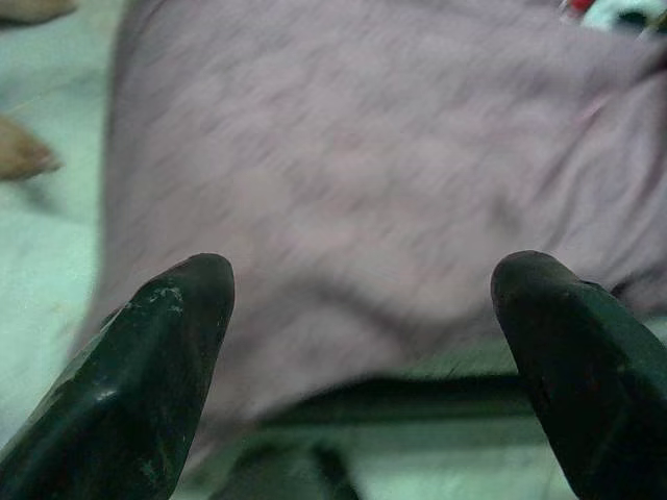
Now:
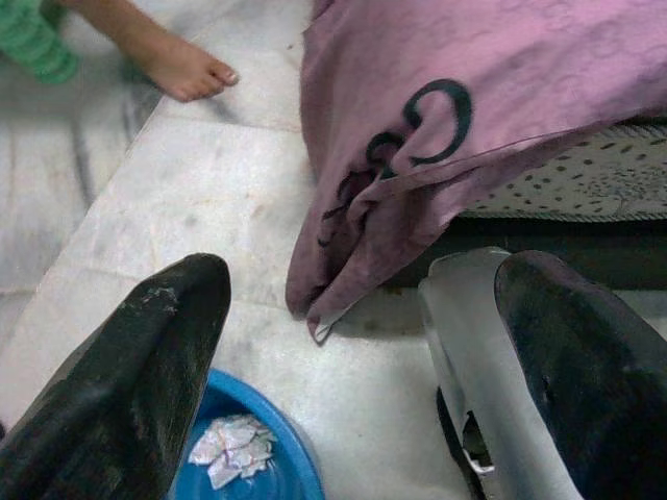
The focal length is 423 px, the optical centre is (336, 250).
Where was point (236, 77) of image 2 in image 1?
[61, 161]
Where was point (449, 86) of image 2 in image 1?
hidden
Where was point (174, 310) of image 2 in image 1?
on the gripper
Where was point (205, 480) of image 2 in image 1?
out of view
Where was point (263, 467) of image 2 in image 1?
out of view
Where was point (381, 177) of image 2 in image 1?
hidden
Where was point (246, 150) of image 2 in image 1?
[61, 250]
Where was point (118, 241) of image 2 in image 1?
out of view
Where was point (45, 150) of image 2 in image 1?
out of view
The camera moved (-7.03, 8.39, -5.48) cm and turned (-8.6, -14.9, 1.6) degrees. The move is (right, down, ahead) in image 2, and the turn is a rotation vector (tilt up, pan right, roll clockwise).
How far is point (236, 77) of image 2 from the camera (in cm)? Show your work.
Same point in image 1: (61, 161)
Lens distortion: small
Corrected for the turn = (61, 161) rotated by (8.6, 14.9, -1.6) degrees = (187, 113)
Parallax in x = 187 - 236 = -49 px
Pixels from centre = 187 - 336 = -149 px
Depth = (focal length * move right - pixels from centre * move ahead) / parallax = (423 * (-7.03) - (-149) * (-5.48)) / (-49) = (-2973.69 - 816.52) / (-49) = -3790.21 / (-49) = 77.4 cm
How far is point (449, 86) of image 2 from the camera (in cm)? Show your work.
Same point in image 1: hidden, so can't triangulate
Depth ~ 19.3 cm
